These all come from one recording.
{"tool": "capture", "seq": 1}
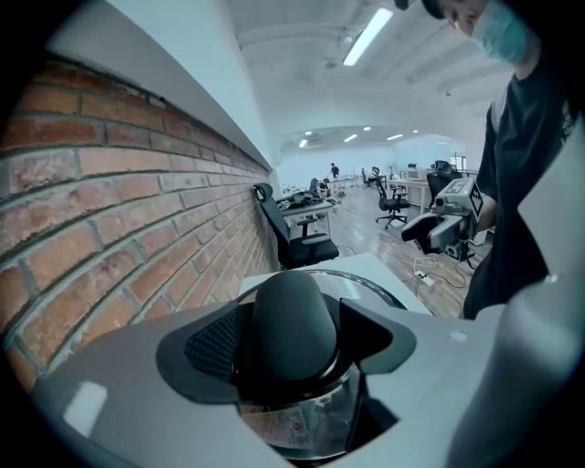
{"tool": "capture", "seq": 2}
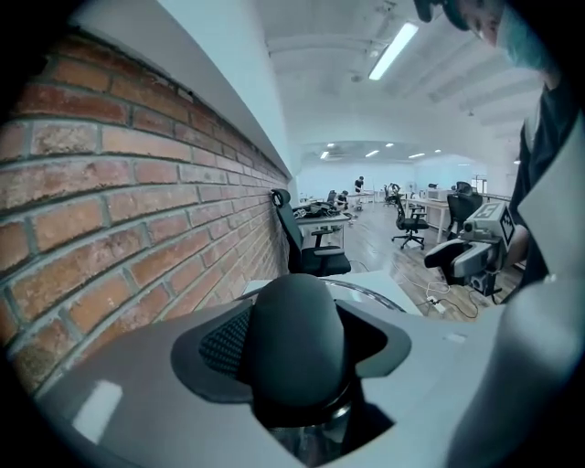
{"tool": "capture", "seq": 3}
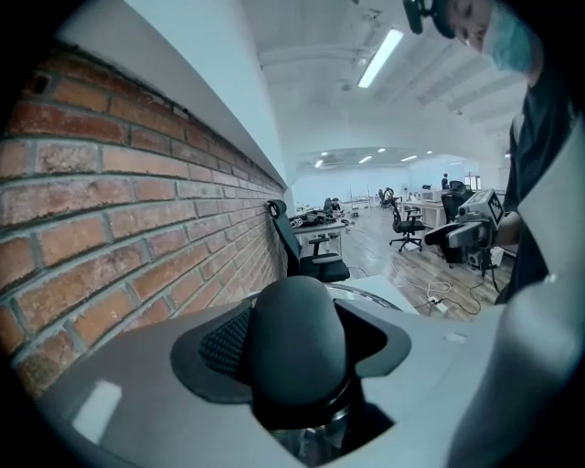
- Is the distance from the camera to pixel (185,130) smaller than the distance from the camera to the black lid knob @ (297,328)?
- nope
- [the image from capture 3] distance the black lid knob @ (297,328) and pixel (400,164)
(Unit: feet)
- 22.7 ft
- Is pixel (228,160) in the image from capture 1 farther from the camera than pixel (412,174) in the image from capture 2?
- nope
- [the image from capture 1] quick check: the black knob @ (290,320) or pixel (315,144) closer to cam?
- the black knob @ (290,320)
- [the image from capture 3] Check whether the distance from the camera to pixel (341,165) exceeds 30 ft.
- nope
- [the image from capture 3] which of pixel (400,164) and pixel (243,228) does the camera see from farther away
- pixel (400,164)
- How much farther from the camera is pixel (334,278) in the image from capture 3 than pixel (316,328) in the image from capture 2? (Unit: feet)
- 3.5 ft
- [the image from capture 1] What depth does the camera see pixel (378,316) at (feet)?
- 0.2 ft
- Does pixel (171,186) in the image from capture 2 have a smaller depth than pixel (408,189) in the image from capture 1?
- yep
